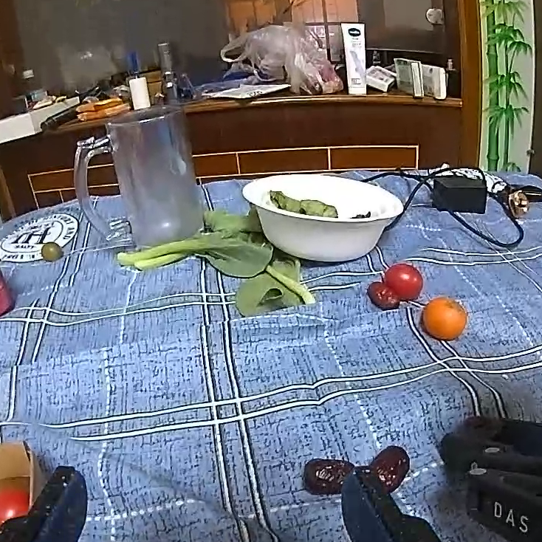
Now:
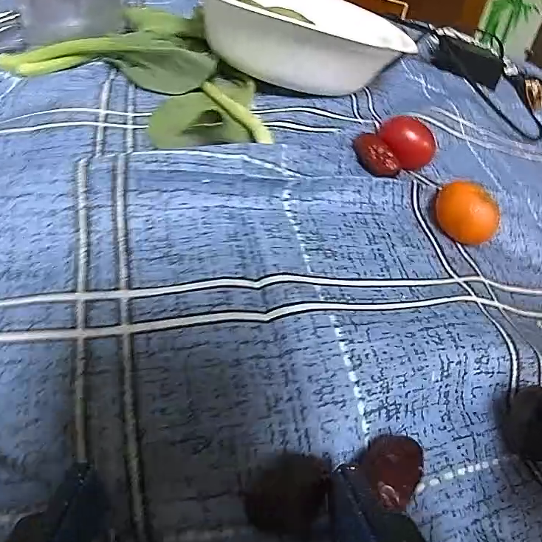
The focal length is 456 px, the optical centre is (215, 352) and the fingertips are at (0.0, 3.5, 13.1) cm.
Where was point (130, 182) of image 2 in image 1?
[232, 338]
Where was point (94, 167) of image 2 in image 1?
[211, 330]
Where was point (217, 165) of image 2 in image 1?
[282, 321]
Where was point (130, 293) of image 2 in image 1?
[241, 399]
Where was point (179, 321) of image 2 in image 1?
[270, 409]
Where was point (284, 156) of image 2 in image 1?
[322, 310]
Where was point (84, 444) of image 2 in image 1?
[225, 473]
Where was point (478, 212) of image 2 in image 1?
[450, 317]
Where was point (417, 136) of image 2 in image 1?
[409, 276]
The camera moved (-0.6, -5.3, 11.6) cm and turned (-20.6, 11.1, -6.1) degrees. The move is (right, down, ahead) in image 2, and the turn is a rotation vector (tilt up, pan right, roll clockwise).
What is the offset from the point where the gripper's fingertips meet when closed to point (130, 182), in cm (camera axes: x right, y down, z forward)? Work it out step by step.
Same point in image 1: (232, 338)
Lens distortion: too large to triangulate
Depth by eye ≈ 17.0 cm
Right of the camera ≈ -3.4 cm
Down from the camera ≈ -6.8 cm
Offset = (right, down, depth) - fingertips = (-3.4, -6.8, 17.0) - (0.0, 3.5, 13.1) = (-3.4, -10.3, 3.9) cm
Would closing now pinch that exact spot? no
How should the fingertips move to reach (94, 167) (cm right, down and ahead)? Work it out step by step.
Same point in image 1: (211, 330)
Lens distortion: too large to triangulate
Depth by eye ≈ 16.4 cm
Right of the camera ≈ -4.7 cm
Down from the camera ≈ -7.3 cm
Offset = (right, down, depth) - fingertips = (-4.7, -7.3, 16.4) - (0.0, 3.5, 13.1) = (-4.7, -10.8, 3.3) cm
Would closing now pinch that exact spot? no
